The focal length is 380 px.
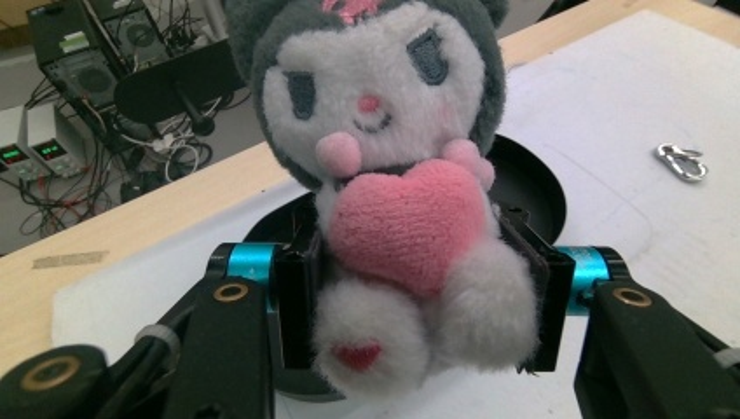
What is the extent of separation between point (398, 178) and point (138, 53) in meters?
1.607

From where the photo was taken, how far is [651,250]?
315 millimetres

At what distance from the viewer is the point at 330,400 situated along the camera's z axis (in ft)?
0.839

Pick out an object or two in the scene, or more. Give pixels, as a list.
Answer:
- grey-and-white plush toy (393, 175)

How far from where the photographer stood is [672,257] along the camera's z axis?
31.0cm

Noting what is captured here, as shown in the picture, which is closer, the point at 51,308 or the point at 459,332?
the point at 459,332

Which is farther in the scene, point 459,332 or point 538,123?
point 538,123

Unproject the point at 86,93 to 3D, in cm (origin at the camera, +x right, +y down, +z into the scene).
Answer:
(-87.1, -35.5, 115.2)

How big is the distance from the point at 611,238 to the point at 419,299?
331 millimetres

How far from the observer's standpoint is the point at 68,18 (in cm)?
118.1

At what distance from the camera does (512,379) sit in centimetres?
26.1

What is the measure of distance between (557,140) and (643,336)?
37.9cm

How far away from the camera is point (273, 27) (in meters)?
0.075

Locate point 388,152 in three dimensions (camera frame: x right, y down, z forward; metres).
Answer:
(0.003, -0.010, 0.068)

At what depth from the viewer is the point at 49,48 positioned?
3.566ft

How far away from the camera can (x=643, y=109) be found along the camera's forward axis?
16.39 inches

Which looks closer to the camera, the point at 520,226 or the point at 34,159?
the point at 520,226

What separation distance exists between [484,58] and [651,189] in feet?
1.212
